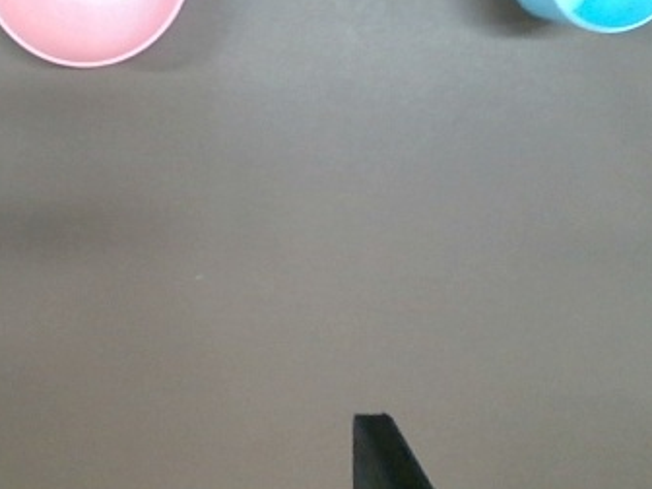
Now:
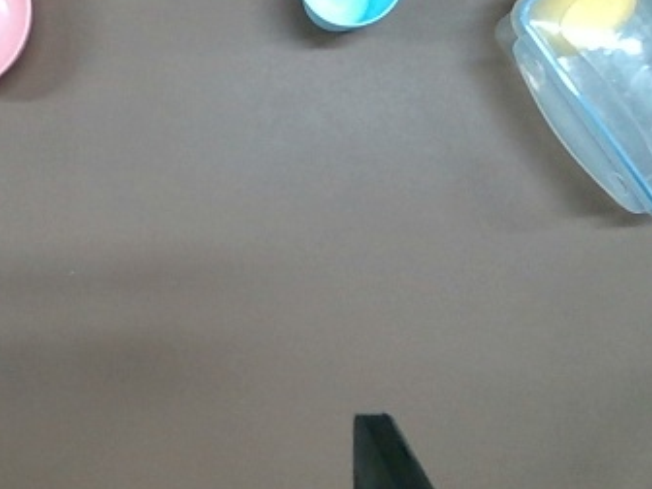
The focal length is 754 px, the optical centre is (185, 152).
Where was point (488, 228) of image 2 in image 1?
out of view
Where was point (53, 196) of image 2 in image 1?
[184, 187]
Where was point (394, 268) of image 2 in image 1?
[573, 297]
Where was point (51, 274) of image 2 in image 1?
[175, 276]
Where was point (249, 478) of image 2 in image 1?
out of view
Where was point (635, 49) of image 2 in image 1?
out of view
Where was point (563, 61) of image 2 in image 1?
out of view
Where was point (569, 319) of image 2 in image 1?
out of view
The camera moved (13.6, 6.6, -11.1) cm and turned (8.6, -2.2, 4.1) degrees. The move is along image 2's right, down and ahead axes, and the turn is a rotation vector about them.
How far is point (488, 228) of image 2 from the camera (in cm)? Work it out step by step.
In image 1: out of view, so can't triangulate
Estimated depth ≈ 60.9 cm
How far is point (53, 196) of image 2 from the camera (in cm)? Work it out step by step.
In image 1: (184, 187)
Lens distortion: small
Corrected for the turn = (184, 187) rotated by (-8.6, 2.2, -4.1) degrees = (220, 301)
Parallax in x = 220 - 53 = 167 px
Pixels from centre = 220 - 185 = 35 px
Depth = (focal length · move right - pixels from centre · move ahead) / parallax = (754 · 13.6 - 35 · (-11.1)) / 167 = (10254.4 - (-388.5)) / 167 = 10642.9 / 167 = 63.7 cm
